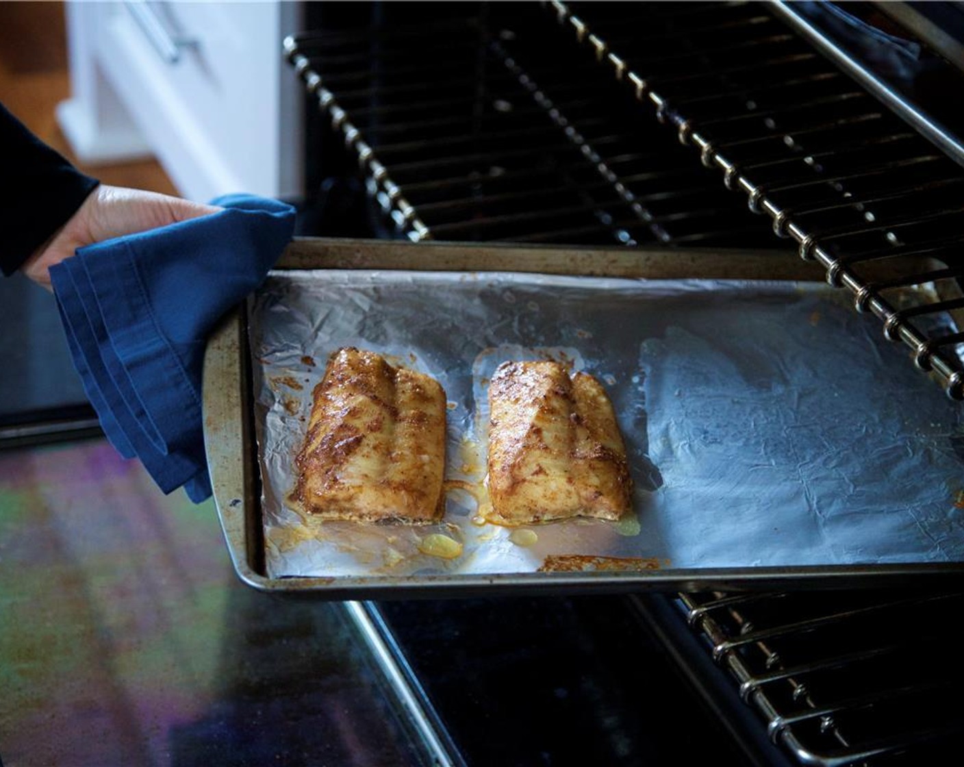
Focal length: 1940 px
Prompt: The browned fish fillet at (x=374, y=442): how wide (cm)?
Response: 8.1

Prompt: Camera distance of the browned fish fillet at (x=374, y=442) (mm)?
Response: 1113

